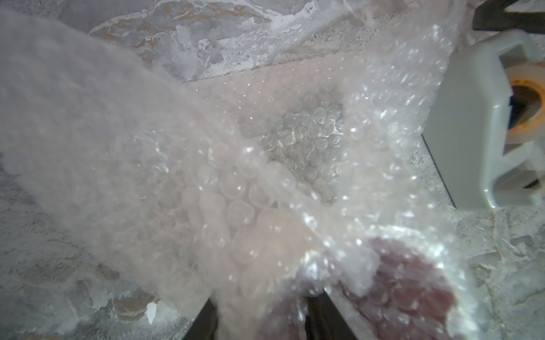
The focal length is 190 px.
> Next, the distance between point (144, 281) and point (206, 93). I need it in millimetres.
126 millimetres
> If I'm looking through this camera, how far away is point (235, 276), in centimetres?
8 centimetres
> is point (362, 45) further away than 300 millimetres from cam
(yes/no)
No
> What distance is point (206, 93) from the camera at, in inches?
5 inches
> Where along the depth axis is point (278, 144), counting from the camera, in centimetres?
14 centimetres
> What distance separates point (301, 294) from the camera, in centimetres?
7 centimetres
